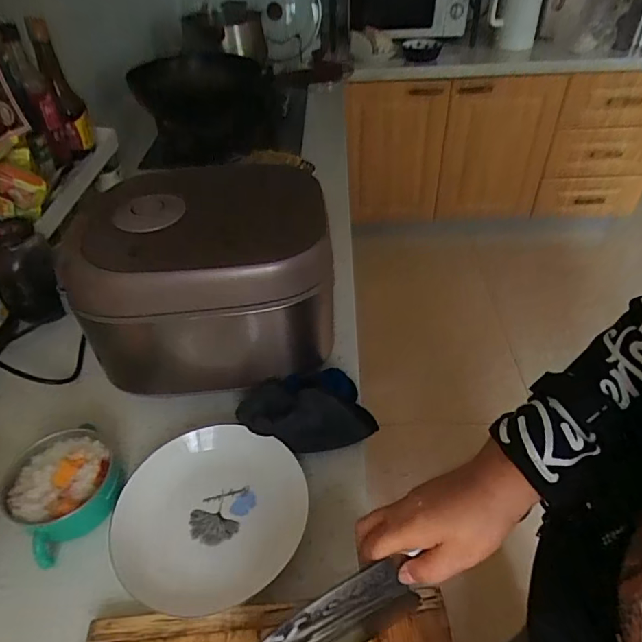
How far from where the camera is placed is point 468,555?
0.326 metres

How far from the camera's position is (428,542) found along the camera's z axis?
0.335 m

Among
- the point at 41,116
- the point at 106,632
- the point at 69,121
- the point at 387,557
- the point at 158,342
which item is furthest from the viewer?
the point at 69,121

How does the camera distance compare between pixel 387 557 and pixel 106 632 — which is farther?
pixel 106 632

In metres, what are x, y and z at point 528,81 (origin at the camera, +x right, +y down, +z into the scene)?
(0.799, -0.923, 1.846)

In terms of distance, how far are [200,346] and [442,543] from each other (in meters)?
0.398

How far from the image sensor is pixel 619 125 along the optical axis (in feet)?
6.430

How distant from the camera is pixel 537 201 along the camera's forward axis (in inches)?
84.87

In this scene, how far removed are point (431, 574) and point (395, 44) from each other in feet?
6.568

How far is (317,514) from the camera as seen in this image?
0.523m

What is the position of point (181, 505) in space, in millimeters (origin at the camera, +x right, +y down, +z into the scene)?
(-152, 200, 522)

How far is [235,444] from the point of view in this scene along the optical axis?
54.9 centimetres

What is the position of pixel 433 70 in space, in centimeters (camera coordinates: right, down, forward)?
(43.4, -96.9, 185.8)

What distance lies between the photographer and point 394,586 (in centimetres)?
36.0

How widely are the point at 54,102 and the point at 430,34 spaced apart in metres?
1.556

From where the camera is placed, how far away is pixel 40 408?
26.23 inches

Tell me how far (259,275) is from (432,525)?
0.953ft

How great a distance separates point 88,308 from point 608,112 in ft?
7.003

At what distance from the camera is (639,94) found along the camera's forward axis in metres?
1.901

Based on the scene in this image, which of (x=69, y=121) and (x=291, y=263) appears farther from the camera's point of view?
(x=69, y=121)

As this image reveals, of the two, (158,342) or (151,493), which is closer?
(151,493)

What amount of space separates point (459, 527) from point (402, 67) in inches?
72.69

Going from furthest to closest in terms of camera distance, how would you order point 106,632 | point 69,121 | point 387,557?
1. point 69,121
2. point 106,632
3. point 387,557
